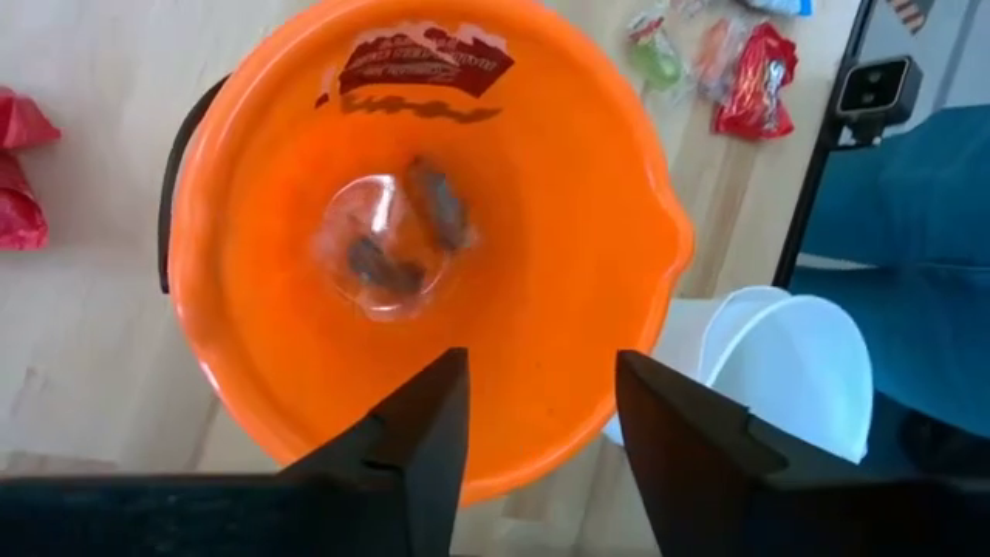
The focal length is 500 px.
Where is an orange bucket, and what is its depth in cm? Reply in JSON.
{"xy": [466, 84], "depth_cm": 20.1}
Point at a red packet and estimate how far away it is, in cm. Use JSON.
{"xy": [22, 218], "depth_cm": 19.6}
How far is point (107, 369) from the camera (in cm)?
23.2
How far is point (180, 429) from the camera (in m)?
0.248
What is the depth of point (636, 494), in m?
0.385
